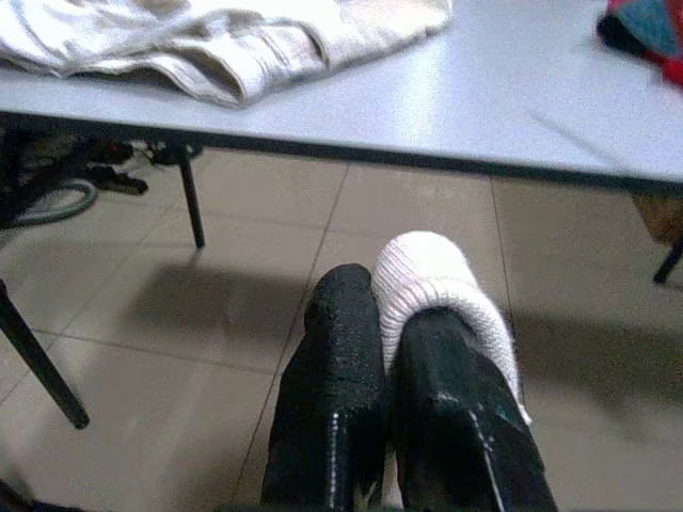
Of the two, the spot at (106, 392) and the spot at (326, 73), the one nearest the camera is the spot at (326, 73).
Taking depth into account, the spot at (326, 73) and the spot at (552, 144) are 20.5 cm apart.
The range from the camera to the spot at (552, 144) is 33.0 cm.
The actual distance between the spot at (392, 356) and the spot at (106, 392) is close to 100.6 cm.
Depth-wise, the spot at (132, 427) exceeds the spot at (392, 356) by 78.5 cm.
Measured from the camera, the spot at (201, 82) is 33.5 cm away.
Along the camera's viewing axis, the spot at (142, 444) is 83.7 cm out.
Straight-line distance, the spot at (142, 444) to the spot at (132, 427): 4.2 cm.
